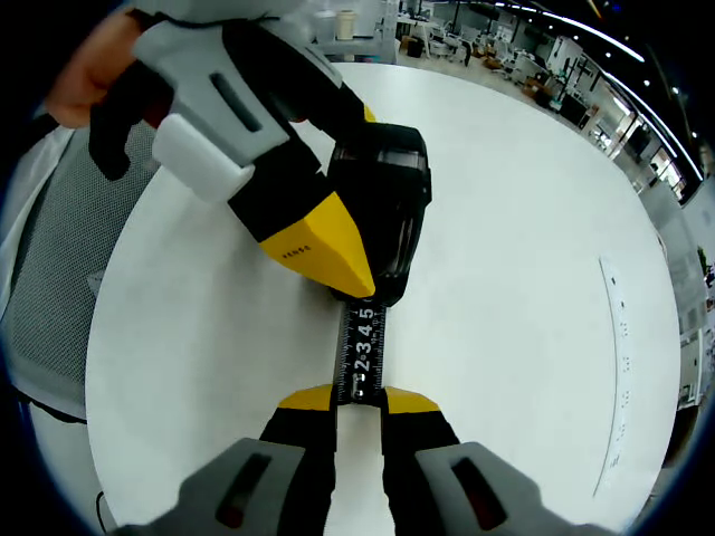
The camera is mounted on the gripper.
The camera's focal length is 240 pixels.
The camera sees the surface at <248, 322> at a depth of 5.4 in.
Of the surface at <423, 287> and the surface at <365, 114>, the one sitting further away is the surface at <423, 287>.
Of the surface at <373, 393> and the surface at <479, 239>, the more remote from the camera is the surface at <479, 239>.
